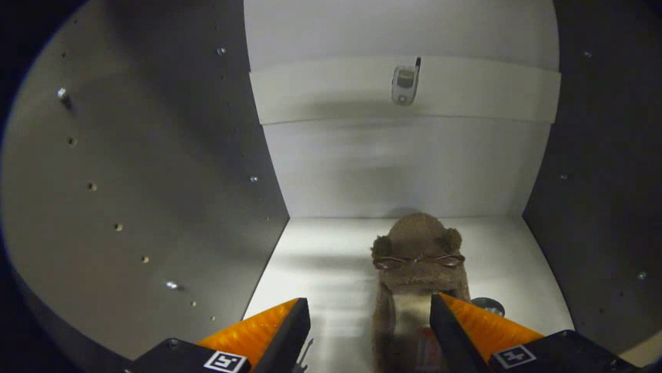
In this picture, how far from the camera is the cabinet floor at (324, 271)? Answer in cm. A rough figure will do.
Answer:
Roughly 26 cm.
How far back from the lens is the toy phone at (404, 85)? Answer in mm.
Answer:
Depth: 220 mm.
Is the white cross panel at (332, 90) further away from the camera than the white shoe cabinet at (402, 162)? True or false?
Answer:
false
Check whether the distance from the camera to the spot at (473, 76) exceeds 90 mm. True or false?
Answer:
true
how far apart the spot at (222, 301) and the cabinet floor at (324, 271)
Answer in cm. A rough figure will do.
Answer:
Around 12 cm, point to point.
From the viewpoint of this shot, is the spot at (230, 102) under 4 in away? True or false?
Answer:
false
